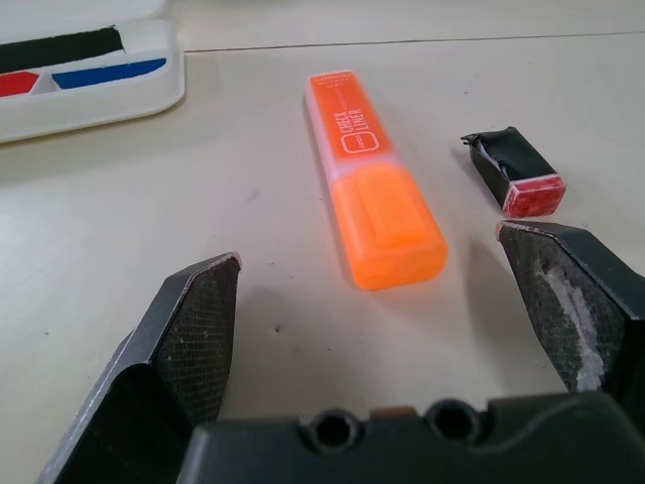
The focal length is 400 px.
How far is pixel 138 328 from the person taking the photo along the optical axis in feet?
0.216

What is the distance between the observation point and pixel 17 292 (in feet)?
0.378

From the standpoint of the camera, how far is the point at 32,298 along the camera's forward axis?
113 millimetres

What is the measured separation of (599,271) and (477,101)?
12.2 centimetres

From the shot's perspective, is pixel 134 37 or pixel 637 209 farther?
pixel 134 37

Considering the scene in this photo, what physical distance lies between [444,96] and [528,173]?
0.069m

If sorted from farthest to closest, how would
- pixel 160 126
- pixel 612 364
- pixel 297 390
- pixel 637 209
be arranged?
1. pixel 160 126
2. pixel 637 209
3. pixel 297 390
4. pixel 612 364

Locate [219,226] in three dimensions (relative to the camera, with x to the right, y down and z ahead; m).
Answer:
(-0.032, -0.005, 0.128)

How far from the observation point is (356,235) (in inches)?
4.13

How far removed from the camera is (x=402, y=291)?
10.8 cm

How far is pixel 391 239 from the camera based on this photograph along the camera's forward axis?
0.101 meters

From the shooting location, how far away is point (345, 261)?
0.118m

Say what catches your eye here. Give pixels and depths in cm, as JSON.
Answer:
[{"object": "orange marker", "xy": [370, 191], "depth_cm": 11.4}]

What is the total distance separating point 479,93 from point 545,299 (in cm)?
12.1

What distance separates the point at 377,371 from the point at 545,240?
47 mm

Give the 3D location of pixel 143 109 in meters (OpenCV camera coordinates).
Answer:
(-0.076, -0.058, 0.174)

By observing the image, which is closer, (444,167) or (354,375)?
(354,375)

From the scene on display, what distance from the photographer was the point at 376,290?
110 mm
